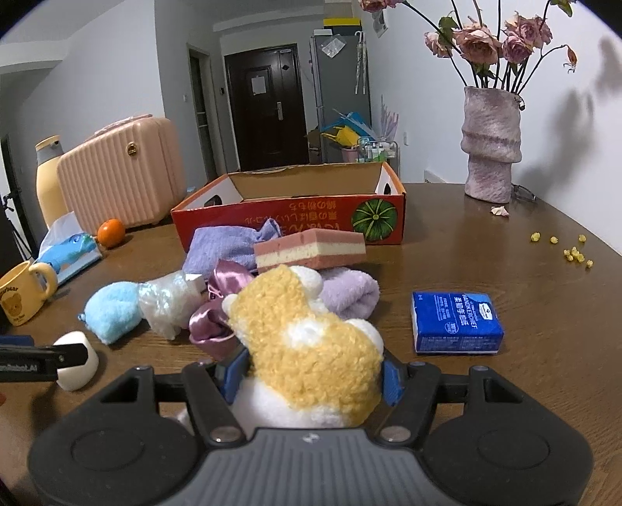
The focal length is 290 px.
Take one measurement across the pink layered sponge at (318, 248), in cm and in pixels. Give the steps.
Physical size ~ 10.8 cm
Edge pixels: (255, 257), (364, 242)
Apparent size = sqrt((364 - 255)**2 + (257 - 242)**2) = 110 px
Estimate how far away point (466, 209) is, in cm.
47.5
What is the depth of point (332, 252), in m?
0.242
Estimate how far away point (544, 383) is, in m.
0.166
